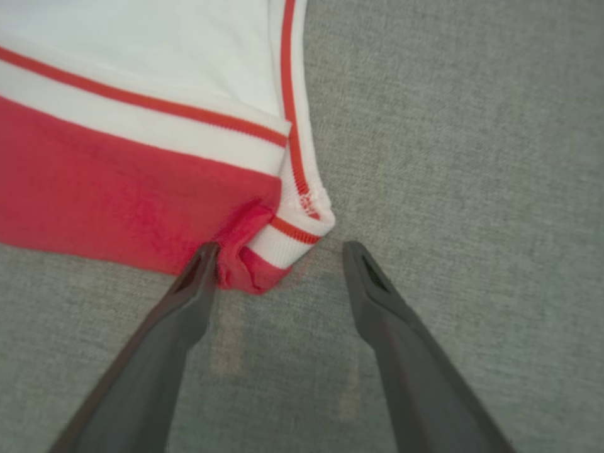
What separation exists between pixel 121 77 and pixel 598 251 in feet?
0.564

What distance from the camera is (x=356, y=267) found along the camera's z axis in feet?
0.296

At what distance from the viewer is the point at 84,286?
0.092 metres

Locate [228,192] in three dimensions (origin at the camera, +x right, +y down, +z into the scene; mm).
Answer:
(-23, -10, 93)

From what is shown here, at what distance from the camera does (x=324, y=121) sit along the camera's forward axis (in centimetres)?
10.7

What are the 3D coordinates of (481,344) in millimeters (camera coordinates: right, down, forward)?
(57, 38, 104)

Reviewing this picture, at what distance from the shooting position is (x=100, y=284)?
0.303ft

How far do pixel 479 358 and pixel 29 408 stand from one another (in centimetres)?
14.5

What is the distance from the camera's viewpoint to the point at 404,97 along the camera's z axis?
0.112 metres

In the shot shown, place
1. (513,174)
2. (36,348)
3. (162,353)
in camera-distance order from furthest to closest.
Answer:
1. (513,174)
2. (36,348)
3. (162,353)

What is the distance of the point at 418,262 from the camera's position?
10.4 cm

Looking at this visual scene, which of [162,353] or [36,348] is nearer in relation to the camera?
[162,353]

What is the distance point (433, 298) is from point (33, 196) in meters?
0.132

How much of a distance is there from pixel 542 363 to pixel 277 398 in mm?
86

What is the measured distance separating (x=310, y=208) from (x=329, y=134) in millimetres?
28

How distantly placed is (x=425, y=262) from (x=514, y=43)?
0.093 metres

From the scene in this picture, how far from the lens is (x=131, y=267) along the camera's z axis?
95mm

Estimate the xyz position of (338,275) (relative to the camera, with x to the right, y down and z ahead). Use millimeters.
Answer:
(12, 16, 101)

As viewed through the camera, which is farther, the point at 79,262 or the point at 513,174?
the point at 513,174

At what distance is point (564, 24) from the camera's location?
0.128 metres

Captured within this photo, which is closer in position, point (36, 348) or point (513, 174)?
point (36, 348)

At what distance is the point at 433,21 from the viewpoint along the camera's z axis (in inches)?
4.71

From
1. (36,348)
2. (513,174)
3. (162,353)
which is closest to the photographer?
(162,353)
